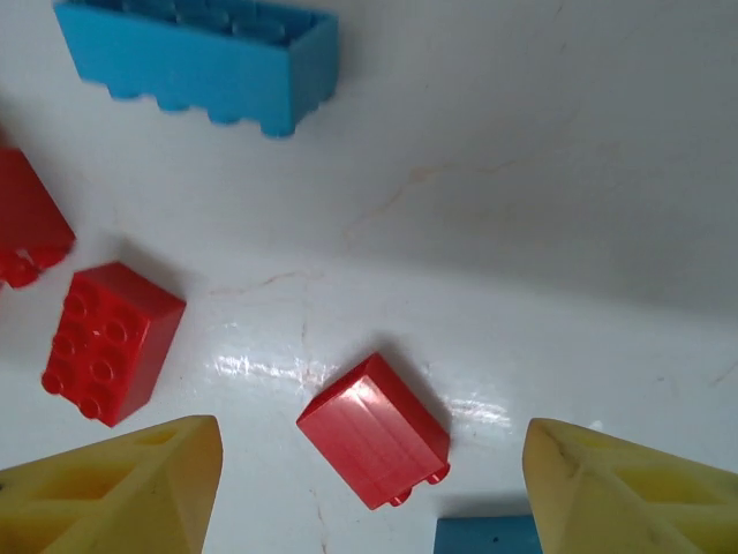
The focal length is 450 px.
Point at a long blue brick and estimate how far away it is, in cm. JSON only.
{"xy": [196, 52], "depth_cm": 10.5}
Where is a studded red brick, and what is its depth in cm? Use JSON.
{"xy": [110, 341], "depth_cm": 14.8}
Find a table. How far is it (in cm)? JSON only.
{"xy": [542, 231], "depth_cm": 12.8}
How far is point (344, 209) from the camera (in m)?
0.14
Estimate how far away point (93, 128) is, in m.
0.15
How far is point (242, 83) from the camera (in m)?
0.11
